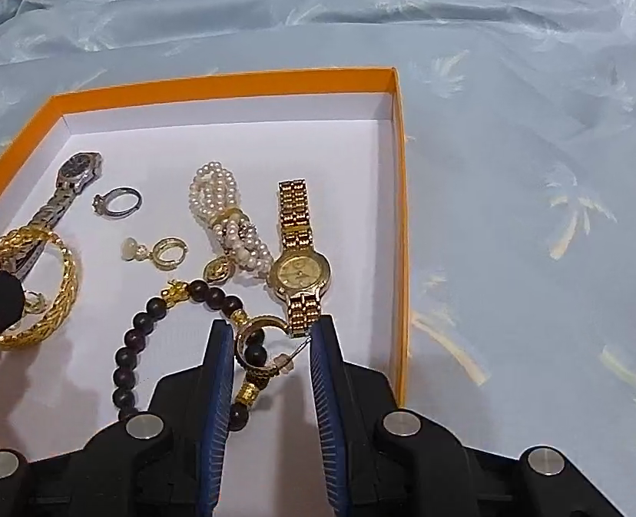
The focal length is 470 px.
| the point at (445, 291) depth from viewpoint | 0.17m |
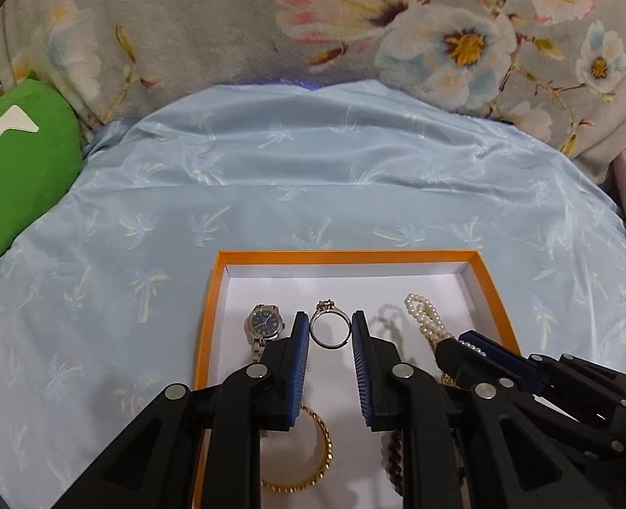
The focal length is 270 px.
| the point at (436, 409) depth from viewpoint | 0.06m |
